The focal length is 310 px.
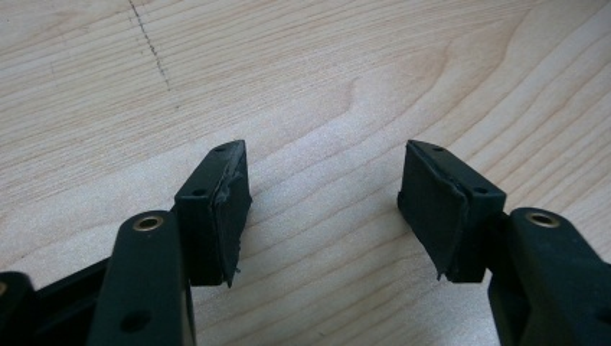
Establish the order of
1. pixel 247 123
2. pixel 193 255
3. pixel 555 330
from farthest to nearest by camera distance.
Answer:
pixel 247 123 > pixel 193 255 > pixel 555 330

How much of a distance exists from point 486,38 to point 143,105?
161 mm

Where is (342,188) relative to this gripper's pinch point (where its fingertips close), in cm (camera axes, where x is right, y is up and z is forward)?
(0.8, -1.0, 0.5)

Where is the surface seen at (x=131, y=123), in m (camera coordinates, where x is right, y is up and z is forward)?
(-0.068, 0.020, 0.122)

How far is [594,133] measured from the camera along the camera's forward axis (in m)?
0.13

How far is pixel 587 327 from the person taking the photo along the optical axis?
0.04 meters

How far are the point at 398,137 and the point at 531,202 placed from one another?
5.3cm

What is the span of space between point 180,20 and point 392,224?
134 millimetres

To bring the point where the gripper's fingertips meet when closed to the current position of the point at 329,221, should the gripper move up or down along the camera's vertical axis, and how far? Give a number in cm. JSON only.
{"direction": "down", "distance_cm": 2.1}

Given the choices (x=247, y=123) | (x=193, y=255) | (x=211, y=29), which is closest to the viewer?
(x=193, y=255)

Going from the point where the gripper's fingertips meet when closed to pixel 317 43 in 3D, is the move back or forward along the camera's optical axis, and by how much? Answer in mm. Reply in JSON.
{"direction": "forward", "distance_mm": 38}

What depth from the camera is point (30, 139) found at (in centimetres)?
11.7

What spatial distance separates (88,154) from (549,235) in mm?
141

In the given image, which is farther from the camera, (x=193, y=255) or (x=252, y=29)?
(x=252, y=29)

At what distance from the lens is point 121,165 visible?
113mm

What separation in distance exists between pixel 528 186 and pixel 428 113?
0.05 meters

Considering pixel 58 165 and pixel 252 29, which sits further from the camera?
pixel 252 29

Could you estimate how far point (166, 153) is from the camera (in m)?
0.12

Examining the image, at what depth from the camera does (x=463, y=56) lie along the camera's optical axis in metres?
0.15

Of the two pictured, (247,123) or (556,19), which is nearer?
(247,123)

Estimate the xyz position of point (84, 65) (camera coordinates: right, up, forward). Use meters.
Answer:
(-0.096, 0.047, 0.134)

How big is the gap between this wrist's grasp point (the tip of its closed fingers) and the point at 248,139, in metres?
0.03

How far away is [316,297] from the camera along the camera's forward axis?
0.313 ft

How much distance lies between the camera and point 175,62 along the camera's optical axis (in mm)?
137

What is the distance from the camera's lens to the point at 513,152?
0.403 ft

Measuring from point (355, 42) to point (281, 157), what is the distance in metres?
0.07

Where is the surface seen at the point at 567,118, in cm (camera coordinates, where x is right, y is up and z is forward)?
(11.1, 2.3, 13.2)
